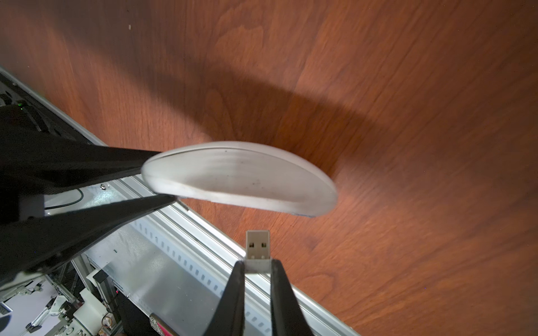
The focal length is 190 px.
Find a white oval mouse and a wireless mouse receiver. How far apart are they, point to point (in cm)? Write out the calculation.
White oval mouse: pixel (241, 177), depth ≈ 8.6 cm
Wireless mouse receiver: pixel (257, 244), depth ≈ 9.8 cm
Offset in the image plane ≈ 3.4 cm
Depth offset = 9.8 − 8.6 = 1.2 cm
Straight-line distance = √(offset in the image plane² + depth offset²) = √(3.4² + 1.2²) = 3.6 cm
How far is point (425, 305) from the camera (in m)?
0.138
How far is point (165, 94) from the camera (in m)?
0.156
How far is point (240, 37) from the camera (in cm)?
11.2
